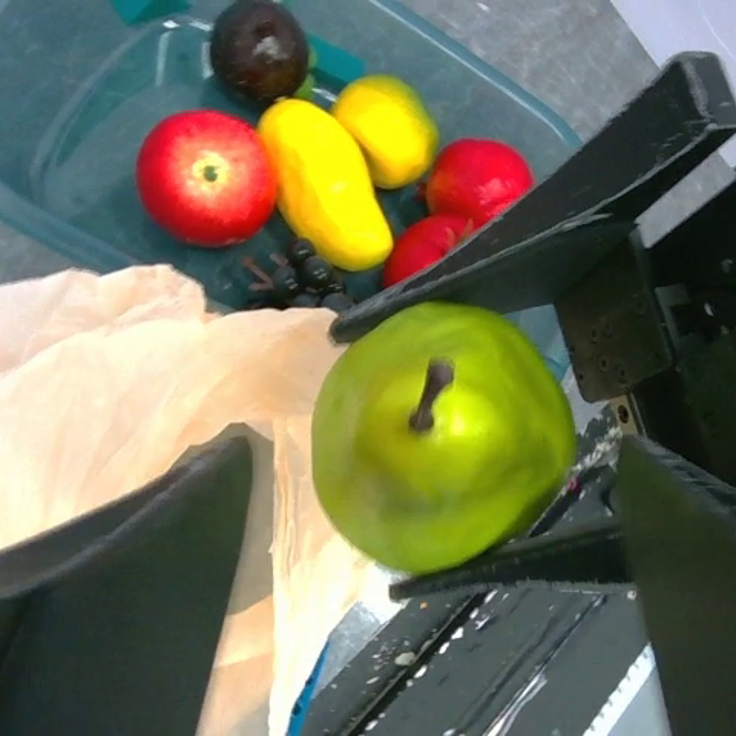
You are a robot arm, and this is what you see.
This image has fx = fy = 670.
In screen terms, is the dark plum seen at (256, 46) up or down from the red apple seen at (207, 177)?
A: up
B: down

A

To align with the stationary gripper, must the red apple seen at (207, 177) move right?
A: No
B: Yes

B

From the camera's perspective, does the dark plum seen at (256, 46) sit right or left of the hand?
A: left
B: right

A

